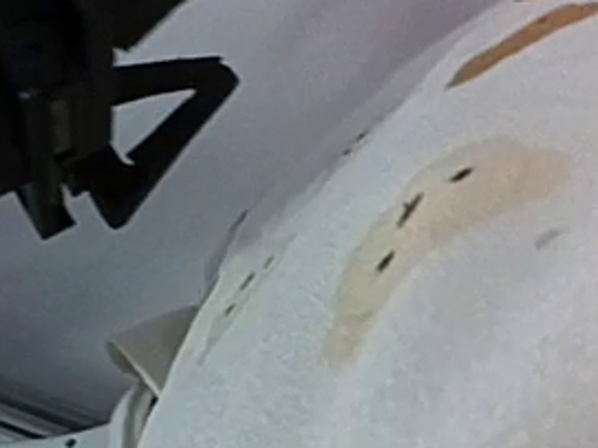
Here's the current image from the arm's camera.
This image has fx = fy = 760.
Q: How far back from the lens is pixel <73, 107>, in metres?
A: 0.206 m
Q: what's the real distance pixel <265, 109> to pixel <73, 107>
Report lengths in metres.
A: 0.239 m
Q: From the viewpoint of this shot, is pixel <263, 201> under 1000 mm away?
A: yep
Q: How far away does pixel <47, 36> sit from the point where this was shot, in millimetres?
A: 192 mm
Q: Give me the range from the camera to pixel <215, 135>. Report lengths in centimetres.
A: 45.0 cm
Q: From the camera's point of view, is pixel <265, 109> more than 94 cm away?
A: nope
